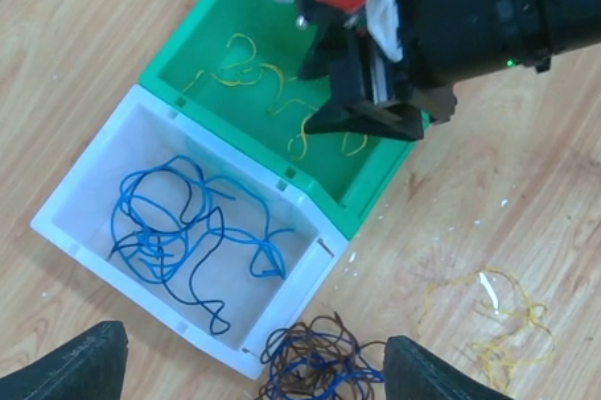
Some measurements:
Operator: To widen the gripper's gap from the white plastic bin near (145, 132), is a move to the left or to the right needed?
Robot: right
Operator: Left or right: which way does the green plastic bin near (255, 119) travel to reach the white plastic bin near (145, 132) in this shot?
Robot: left
